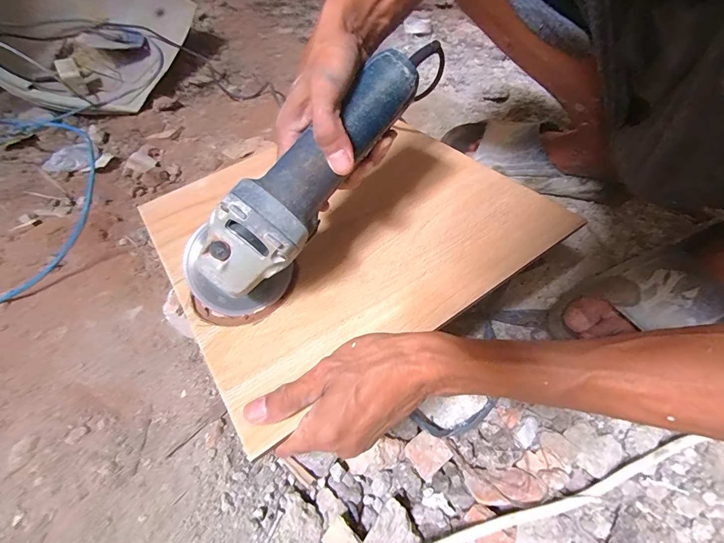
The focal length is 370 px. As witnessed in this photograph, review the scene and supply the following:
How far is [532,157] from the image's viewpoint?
0.54m

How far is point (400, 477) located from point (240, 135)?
683mm

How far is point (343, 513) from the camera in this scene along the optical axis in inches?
13.29

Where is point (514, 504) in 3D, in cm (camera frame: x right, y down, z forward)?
(13.4, 20.5, 32.1)

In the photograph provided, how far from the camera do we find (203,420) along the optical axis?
384 mm

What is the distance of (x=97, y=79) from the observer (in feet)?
2.93

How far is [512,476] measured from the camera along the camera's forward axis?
1.107 feet

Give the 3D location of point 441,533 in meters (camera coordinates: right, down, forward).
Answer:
(0.073, 0.241, 0.337)

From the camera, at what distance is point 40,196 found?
63.7 cm

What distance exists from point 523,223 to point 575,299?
11.2 cm

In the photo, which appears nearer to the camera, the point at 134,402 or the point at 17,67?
the point at 134,402

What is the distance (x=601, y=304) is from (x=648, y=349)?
0.20m

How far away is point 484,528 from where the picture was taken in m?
0.31

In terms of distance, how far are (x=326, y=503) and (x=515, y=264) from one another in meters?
0.29

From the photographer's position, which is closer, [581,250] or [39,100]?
[581,250]

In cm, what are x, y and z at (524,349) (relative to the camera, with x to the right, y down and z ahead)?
(11.1, 5.4, 25.0)

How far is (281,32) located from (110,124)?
1.920ft

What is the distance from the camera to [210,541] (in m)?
0.32

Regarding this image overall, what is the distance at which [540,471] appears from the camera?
1.126ft

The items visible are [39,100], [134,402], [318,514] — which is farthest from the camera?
[39,100]

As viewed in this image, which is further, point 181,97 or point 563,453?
point 181,97

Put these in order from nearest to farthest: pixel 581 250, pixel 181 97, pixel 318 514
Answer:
pixel 318 514
pixel 581 250
pixel 181 97

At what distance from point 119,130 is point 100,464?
72.0cm
